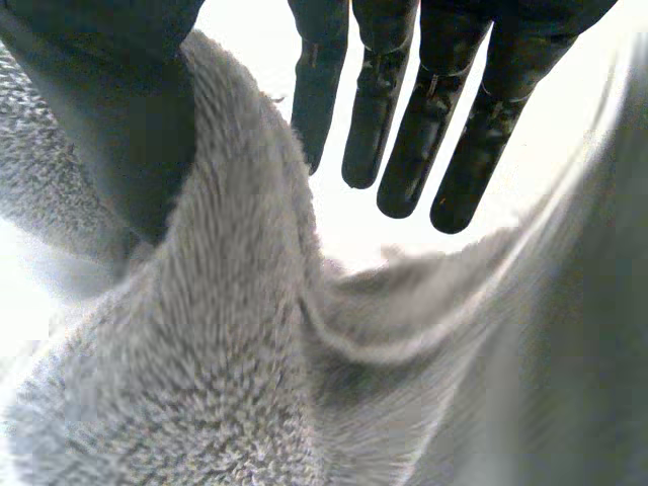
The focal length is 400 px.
Give me the depth of point x=281, y=86. Report lengths in cm. A rough figure will do. Answer in a sentence.
The depth of point x=281, y=86 is 67 cm.

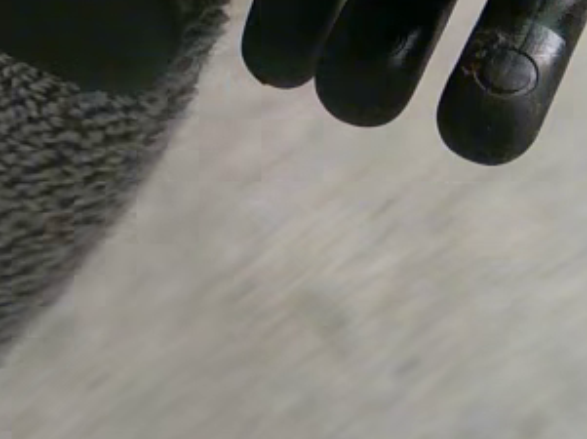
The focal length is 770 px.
Give me the depth of point x=160, y=391. Report lengths in cm. A rough figure will do. Answer in a sentence.
The depth of point x=160, y=391 is 55 cm.

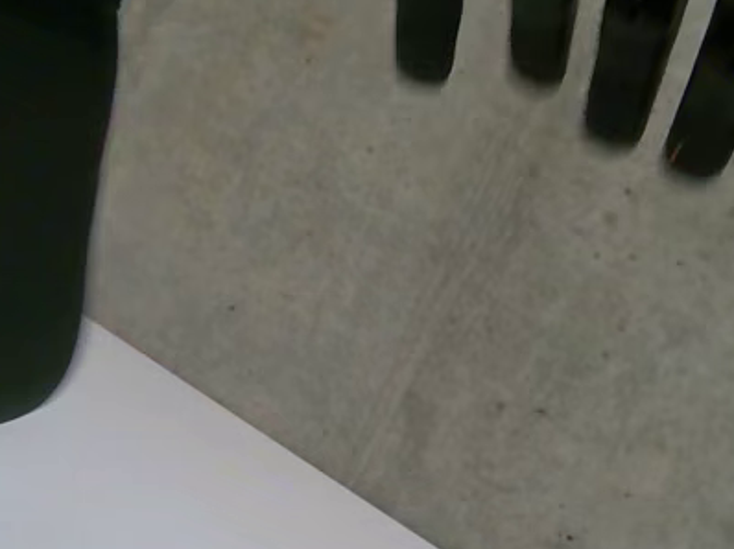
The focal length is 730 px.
Give me the depth of point x=338, y=266. Report lengths in cm. A rough figure will do. Answer in a sentence.
The depth of point x=338, y=266 is 75 cm.

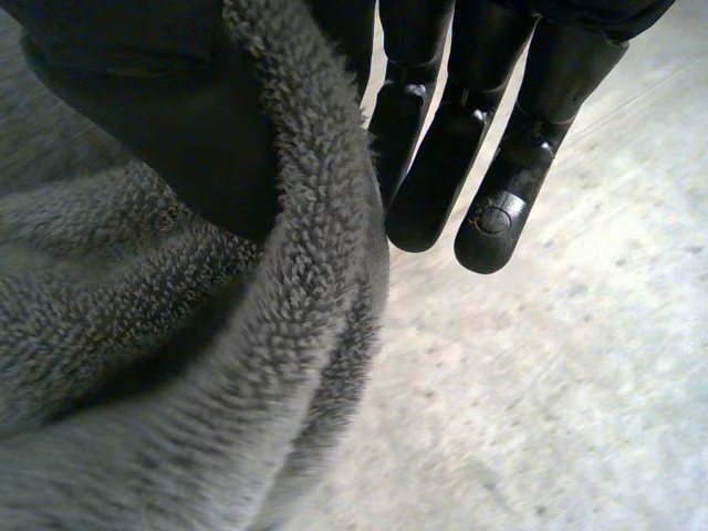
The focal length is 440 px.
Give me the depth of point x=358, y=451. Report lengths in cm. A rough figure will do. Answer in a sentence.
The depth of point x=358, y=451 is 54 cm.

